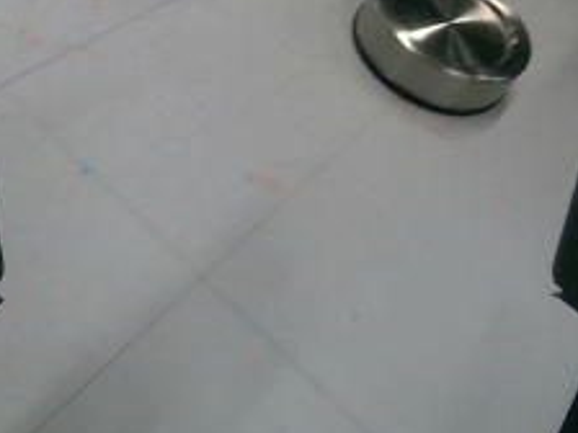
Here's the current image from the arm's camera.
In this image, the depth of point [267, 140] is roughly 200 mm.
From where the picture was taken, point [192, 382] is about 147 mm away.
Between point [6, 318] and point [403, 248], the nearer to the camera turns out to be point [6, 318].
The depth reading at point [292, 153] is 200 mm.
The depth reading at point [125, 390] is 141 mm.
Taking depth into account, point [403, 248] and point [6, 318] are 126 mm apart.
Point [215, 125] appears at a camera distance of 196 mm.
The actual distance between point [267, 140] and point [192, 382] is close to 90 mm.
